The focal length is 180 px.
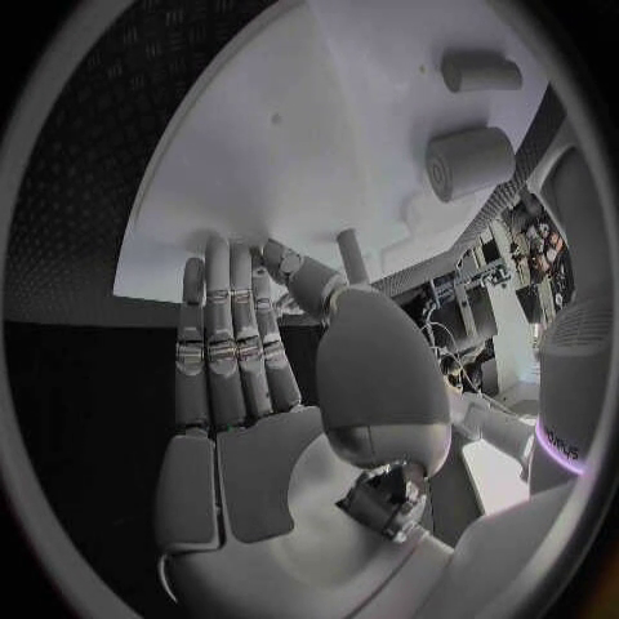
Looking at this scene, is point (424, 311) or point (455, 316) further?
point (424, 311)

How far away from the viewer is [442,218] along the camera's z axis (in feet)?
0.53

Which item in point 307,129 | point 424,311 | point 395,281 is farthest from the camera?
point 424,311

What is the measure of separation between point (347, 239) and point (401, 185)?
0.06 meters

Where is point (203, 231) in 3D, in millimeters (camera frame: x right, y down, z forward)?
(-63, -38, 91)

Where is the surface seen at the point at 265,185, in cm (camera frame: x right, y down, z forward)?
(-2.1, -5.1, 8.0)

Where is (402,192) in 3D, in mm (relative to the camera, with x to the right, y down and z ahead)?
(81, -77, 118)

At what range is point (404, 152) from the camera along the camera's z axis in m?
0.08

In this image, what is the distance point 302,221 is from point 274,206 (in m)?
0.03

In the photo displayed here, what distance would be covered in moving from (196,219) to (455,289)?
1427mm

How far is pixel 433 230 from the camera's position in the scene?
186mm

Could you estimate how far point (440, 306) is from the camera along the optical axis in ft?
3.38

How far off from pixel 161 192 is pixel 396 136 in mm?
127

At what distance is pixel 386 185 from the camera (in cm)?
10.8

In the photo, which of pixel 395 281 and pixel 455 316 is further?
pixel 455 316

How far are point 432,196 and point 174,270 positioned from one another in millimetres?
239

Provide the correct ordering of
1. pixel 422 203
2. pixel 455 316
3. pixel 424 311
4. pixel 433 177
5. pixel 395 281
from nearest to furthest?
pixel 433 177 < pixel 422 203 < pixel 395 281 < pixel 455 316 < pixel 424 311

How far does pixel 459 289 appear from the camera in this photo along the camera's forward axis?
0.94 meters

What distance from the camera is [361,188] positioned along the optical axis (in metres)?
0.10

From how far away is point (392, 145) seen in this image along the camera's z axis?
3.06 inches

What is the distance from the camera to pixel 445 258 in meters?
0.37

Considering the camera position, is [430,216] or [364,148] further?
[430,216]

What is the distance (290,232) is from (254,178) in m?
0.05
